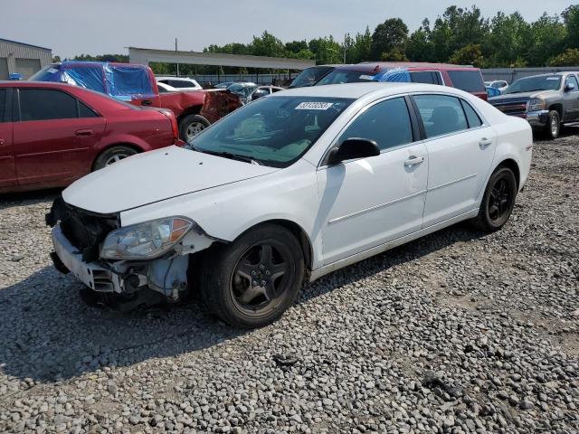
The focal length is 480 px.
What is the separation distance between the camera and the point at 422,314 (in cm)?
345

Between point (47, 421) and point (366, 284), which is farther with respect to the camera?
point (366, 284)

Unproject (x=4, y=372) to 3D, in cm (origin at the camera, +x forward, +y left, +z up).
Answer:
(276, 165, -90)

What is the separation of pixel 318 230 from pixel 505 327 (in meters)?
1.44

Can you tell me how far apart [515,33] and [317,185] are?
87296 mm

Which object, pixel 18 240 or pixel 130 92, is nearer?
pixel 18 240

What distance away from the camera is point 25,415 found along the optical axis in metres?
2.42

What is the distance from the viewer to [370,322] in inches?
132

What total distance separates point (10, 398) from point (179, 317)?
1125 mm

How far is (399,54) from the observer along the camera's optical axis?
69.5 meters

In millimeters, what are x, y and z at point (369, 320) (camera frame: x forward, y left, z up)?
(3371, -567, -733)

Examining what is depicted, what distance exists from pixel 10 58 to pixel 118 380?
47.7 meters

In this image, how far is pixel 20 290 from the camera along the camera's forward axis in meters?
3.78

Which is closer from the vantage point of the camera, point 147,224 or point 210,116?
point 147,224

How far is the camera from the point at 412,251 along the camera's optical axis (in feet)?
15.3

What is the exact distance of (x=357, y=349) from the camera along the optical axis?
302 cm

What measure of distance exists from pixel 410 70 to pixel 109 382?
7790 millimetres

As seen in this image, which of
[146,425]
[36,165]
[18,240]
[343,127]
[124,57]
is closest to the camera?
[146,425]

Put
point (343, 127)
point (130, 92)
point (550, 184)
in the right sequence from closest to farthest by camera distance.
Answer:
point (343, 127)
point (550, 184)
point (130, 92)

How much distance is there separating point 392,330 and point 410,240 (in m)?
1.14

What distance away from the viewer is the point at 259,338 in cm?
315

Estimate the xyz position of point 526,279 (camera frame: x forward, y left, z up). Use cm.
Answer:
(402, -200, -53)

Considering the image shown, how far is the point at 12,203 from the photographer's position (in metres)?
6.27
